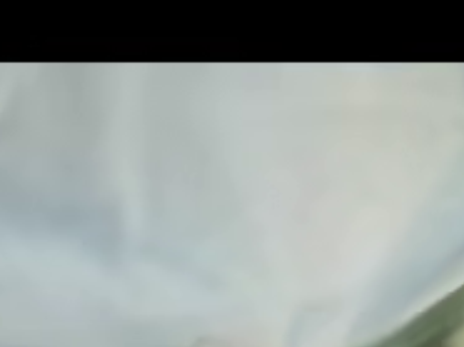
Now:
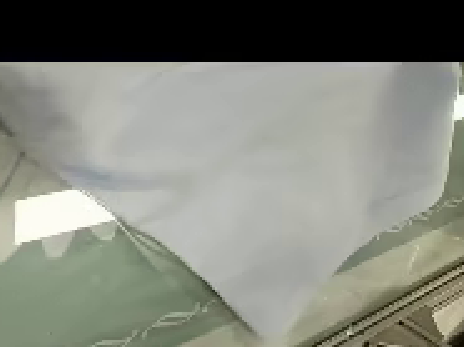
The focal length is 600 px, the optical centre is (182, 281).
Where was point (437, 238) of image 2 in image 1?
out of view
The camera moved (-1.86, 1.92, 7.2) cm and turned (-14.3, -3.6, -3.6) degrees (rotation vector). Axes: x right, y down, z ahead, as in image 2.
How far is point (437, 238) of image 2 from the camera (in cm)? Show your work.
In image 1: out of view, so can't triangulate
Estimated depth ≈ 43.1 cm
